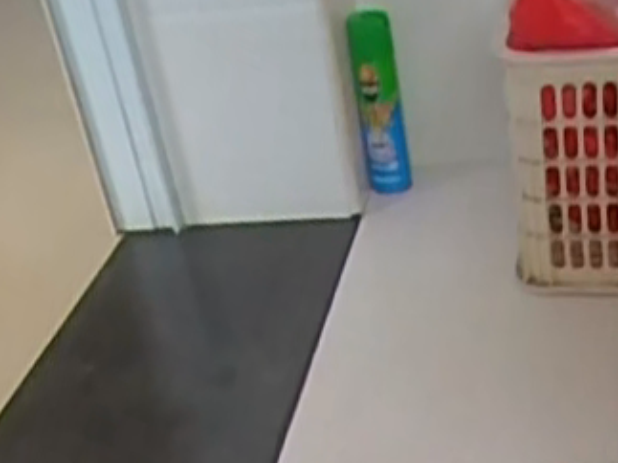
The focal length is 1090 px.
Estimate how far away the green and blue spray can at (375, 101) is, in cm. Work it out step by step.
Endpoints: (366, 9), (392, 193)
True size ≈ 22.4 cm
Size in pixels = sqrt((392 - 366)^2 + (193 - 9)^2) = 186 px
Depth = focal length * true size / size in pixels = 1090 * 22.4 / 186 = 131.3 cm
